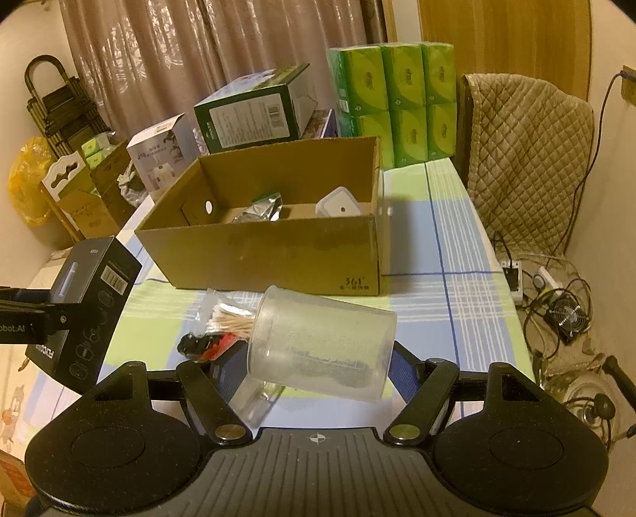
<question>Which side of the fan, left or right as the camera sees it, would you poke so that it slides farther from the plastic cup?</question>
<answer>left</answer>
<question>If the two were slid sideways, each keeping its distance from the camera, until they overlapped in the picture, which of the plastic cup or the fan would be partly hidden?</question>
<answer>the fan</answer>
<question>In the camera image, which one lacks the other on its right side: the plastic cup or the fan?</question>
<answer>the fan</answer>
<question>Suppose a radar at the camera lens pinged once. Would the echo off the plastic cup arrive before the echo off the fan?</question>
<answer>yes</answer>
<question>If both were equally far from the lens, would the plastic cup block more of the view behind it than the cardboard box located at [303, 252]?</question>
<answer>no</answer>
